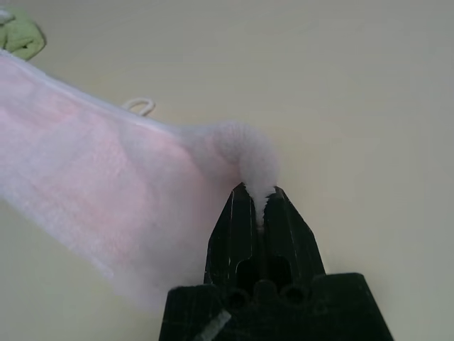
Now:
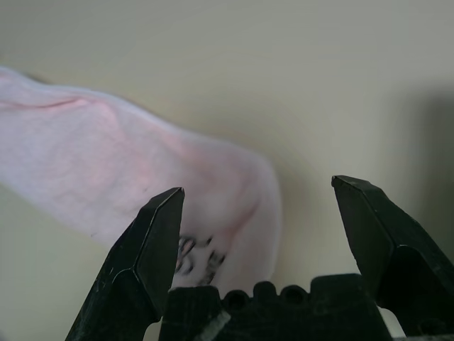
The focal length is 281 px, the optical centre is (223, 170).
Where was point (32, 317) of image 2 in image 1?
out of view
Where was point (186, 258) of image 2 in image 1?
hidden
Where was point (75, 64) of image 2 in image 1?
[81, 68]
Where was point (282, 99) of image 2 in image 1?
[333, 110]
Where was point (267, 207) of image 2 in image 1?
hidden
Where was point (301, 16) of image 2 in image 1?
[353, 15]
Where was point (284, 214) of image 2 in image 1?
[343, 271]
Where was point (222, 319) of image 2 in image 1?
on the gripper
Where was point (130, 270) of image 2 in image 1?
on the gripper
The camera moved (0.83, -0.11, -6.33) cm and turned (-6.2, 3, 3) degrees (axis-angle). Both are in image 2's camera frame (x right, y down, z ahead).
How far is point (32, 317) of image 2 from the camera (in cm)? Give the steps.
In image 1: out of view, so can't triangulate
Depth ≈ 21.7 cm
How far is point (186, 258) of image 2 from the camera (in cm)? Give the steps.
In image 1: hidden, so can't triangulate
Depth ≈ 20.8 cm
